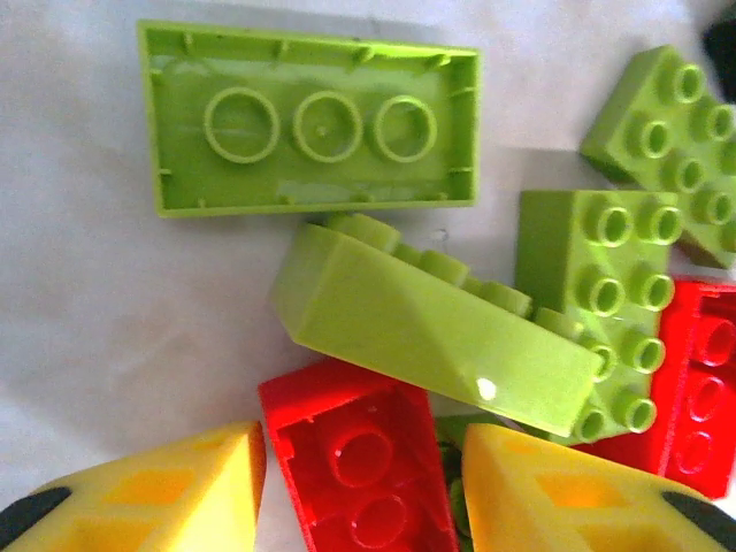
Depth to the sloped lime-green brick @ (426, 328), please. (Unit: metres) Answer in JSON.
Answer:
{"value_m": 0.079}
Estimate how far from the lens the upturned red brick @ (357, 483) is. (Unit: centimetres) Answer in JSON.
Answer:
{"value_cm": 8.9}
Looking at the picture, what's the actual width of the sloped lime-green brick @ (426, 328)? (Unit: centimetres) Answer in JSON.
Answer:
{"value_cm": 2.3}
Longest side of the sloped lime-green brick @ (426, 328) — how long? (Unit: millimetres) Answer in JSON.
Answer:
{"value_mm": 69}
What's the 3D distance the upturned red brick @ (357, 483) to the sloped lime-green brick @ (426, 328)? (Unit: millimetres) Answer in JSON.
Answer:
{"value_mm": 36}
